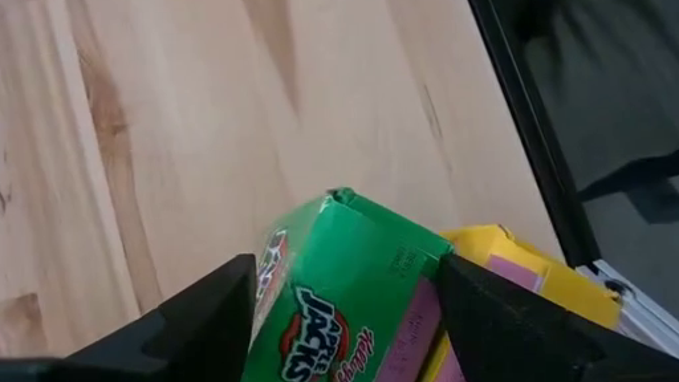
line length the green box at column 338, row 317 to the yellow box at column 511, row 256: 0.049 m
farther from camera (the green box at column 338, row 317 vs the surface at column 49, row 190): The surface at column 49, row 190
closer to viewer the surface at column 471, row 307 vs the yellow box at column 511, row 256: The surface at column 471, row 307
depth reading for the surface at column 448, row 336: 0.102 m
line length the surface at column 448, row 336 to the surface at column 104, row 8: 0.250 m
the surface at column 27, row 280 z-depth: 0.204 m
